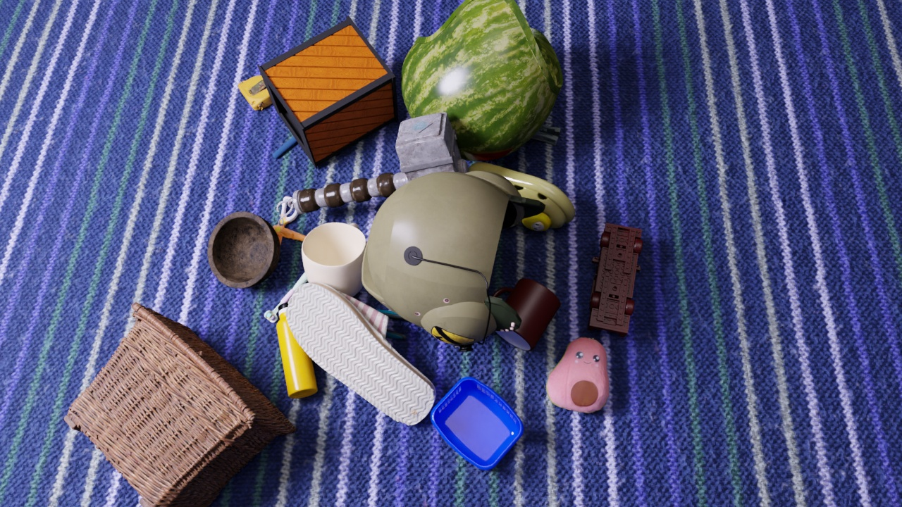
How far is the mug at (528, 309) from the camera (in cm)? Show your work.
Endpoints: (538, 282), (503, 339)
True span ≈ 10.1 cm
Span in the image = sqrt((538 - 503)^2 + (339 - 282)^2) = 67 px
Focal length ≈ 650 px
Depth = focal length * true span / span in the image = 650 * 10.1 / 67 = 98.0 cm
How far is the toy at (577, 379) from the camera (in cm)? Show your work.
Endpoints: (580, 337), (580, 412)
True span ≈ 10.9 cm
Span in the image = 412 - 337 = 75 px
Depth = focal length * true span / span in the image = 650 * 10.9 / 75 = 94.5 cm
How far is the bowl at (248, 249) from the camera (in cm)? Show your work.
Endpoints: (243, 211), (243, 288)
True span ≈ 12.3 cm
Span in the image = 288 - 211 = 77 px
Depth = focal length * true span / span in the image = 650 * 12.3 / 77 = 103.8 cm
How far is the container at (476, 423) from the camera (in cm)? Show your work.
Endpoints: (445, 395), (508, 450)
True span ≈ 11.9 cm
Span in the image = sqrt((508 - 445)^2 + (450 - 395)^2) = 84 px
Depth = focal length * true span / span in the image = 650 * 11.9 / 84 = 92.1 cm
